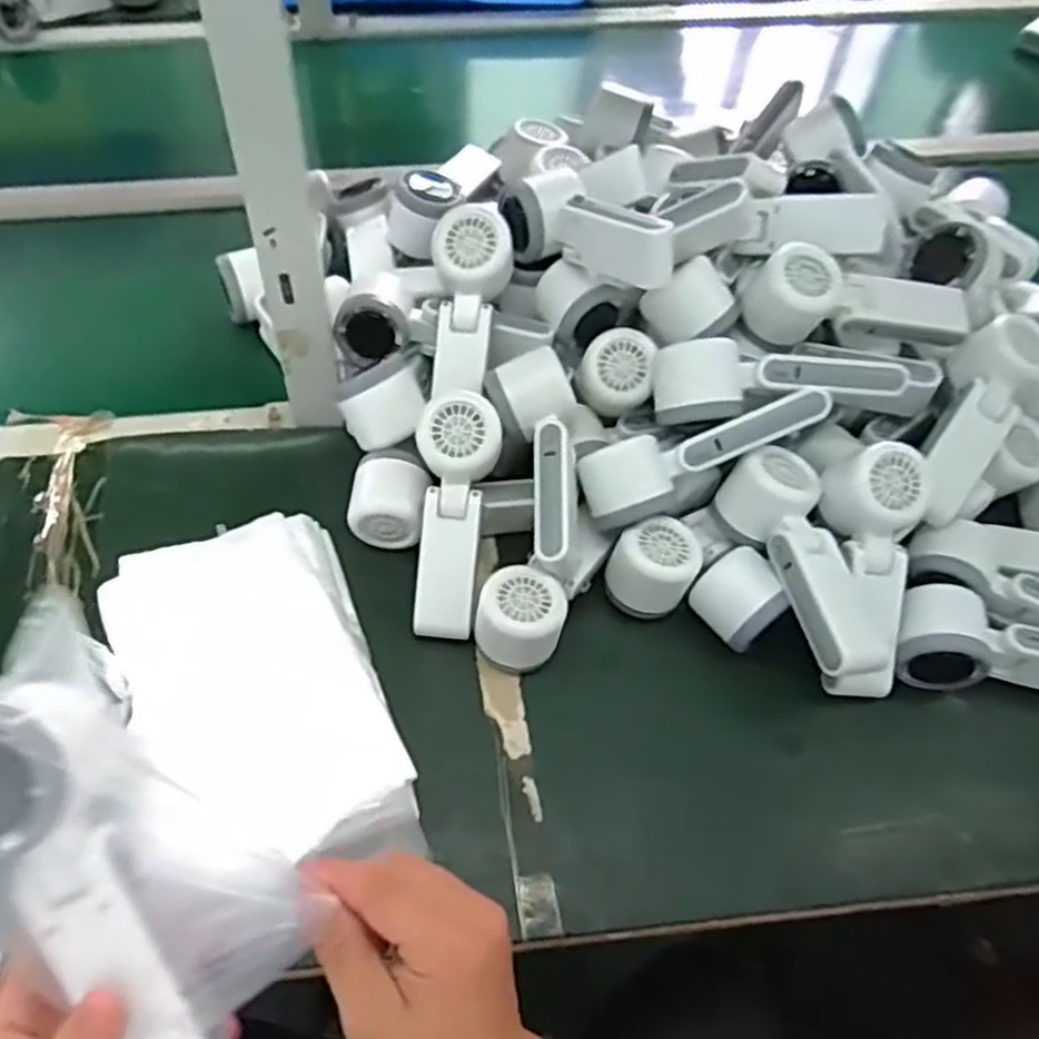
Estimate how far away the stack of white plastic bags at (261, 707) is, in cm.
51.0
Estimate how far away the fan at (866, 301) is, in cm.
57.4
